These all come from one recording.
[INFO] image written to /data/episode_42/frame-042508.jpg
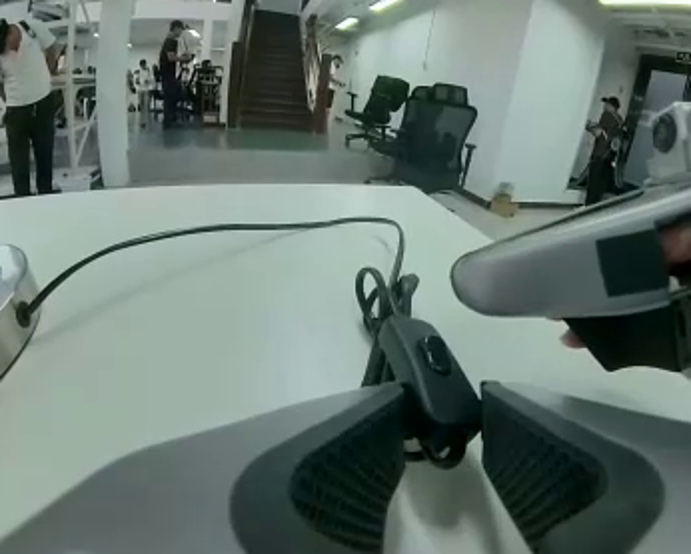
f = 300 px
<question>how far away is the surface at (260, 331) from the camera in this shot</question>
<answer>0.19 metres</answer>
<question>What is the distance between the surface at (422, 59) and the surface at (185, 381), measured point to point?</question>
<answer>4.75 metres</answer>
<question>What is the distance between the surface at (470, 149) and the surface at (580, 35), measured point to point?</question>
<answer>2.32 metres</answer>
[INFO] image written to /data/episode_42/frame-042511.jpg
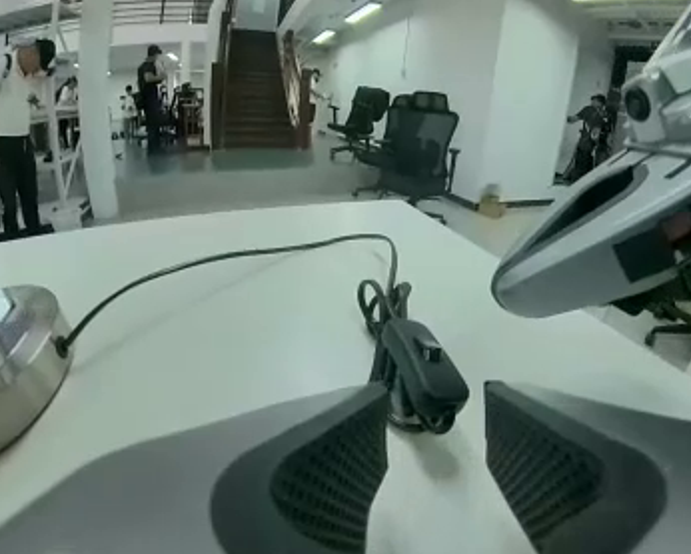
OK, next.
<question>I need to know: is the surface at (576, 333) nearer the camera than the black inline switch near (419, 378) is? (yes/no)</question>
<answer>no</answer>
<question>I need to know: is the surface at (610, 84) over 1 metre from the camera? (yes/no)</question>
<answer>yes</answer>
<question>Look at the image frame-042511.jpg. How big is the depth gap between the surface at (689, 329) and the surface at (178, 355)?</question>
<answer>0.73 metres</answer>
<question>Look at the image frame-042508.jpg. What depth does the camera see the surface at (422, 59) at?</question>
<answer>3.55 metres</answer>
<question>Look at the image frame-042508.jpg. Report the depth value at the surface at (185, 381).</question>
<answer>0.16 metres</answer>
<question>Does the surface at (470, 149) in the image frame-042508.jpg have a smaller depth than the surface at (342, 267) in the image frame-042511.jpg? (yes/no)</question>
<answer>no</answer>
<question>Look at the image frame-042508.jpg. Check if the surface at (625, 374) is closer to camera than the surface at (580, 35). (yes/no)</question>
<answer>yes</answer>
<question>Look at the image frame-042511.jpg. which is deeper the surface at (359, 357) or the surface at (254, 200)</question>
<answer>the surface at (254, 200)</answer>
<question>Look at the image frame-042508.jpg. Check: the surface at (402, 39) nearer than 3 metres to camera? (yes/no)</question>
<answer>no</answer>
